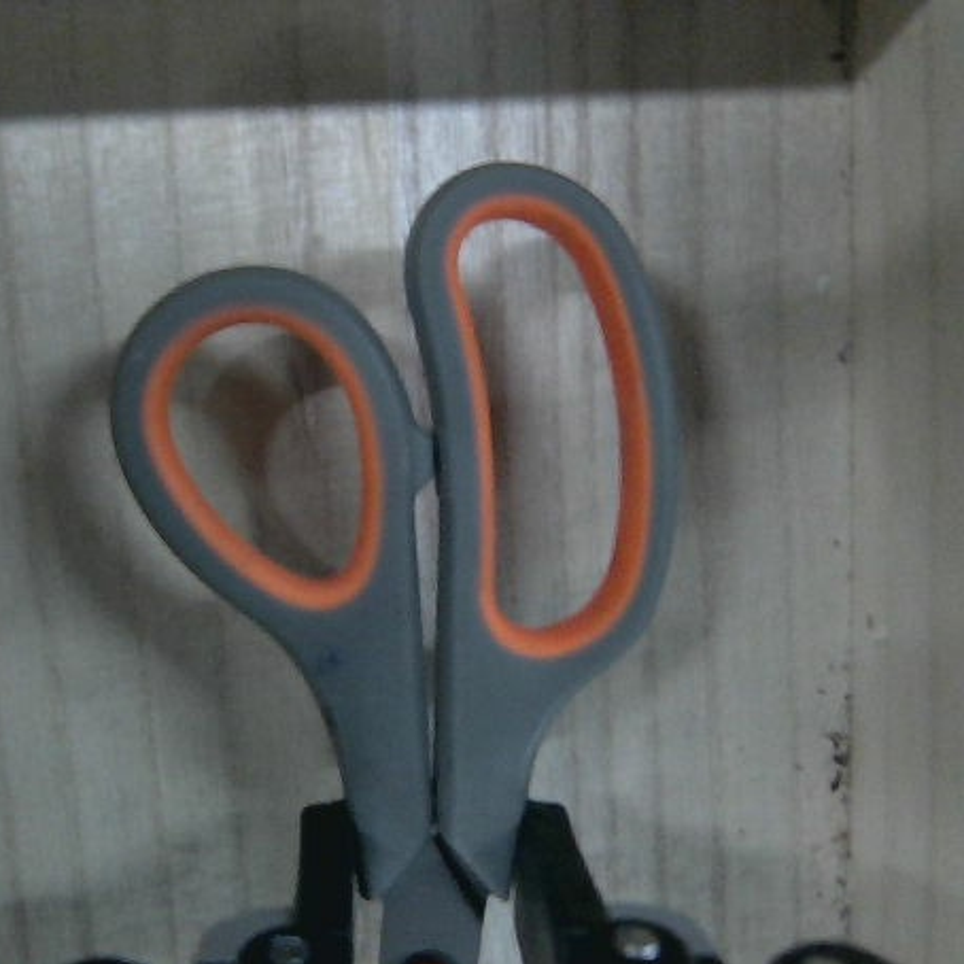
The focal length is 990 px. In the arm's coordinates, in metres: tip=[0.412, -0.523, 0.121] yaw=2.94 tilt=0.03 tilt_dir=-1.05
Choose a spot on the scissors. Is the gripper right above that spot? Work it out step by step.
Scissors: at (387, 703)
Spot straight below the gripper: (431, 865)
Error right in the image ≈ -0.007 m
Error up in the image ≈ 0.032 m
Image right, in the arm's axes = (cos(yaw), sin(yaw)) = (cos(2.94), sin(2.94)) = (-0.980, 0.200)
Image up, in the arm's axes = (-sin(yaw), cos(yaw)) = (-0.200, -0.980)
Move = error right * image right + error up * image up = -0.007 * (-0.980, 0.200) + 0.032 * (-0.200, -0.980) = (0.000, -0.033) m
Target = tip + move = (0.412, -0.523) + (0.000, -0.033) = (0.412, -0.556) m
Distance to move = sqrt(0.000^2 + (-0.033)^2) = 0.033 m
Lined up (within 0.02 m)? 0.033 >= 0.02, so no
